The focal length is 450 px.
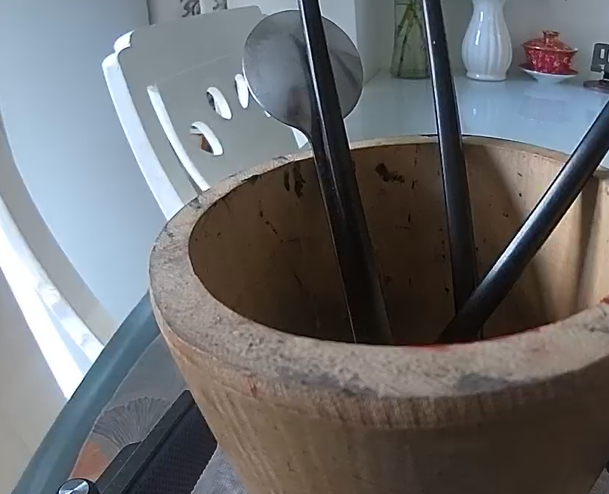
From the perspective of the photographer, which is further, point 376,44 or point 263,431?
point 376,44

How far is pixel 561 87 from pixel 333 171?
2.875 ft

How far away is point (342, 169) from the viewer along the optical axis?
10.5 centimetres

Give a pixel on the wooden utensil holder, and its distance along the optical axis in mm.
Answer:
(419, 397), 41 mm

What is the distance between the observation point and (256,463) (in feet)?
0.197

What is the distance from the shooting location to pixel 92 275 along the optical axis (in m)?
0.947

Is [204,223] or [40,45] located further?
[40,45]

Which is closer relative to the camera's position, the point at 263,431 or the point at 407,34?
the point at 263,431

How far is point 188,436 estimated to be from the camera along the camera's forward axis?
94 mm

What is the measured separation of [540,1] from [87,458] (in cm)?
101.4

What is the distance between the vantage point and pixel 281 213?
0.387 feet

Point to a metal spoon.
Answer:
(297, 66)

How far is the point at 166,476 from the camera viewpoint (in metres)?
0.084

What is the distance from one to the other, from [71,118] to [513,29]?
944mm

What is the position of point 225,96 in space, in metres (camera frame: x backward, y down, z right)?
(-0.569, -0.195, -0.109)

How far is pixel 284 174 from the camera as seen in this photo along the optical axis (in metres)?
0.116

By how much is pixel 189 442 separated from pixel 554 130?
583mm

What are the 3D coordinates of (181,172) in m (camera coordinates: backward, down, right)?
(-0.470, -0.078, -0.134)

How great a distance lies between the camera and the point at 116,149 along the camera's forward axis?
93.9 centimetres
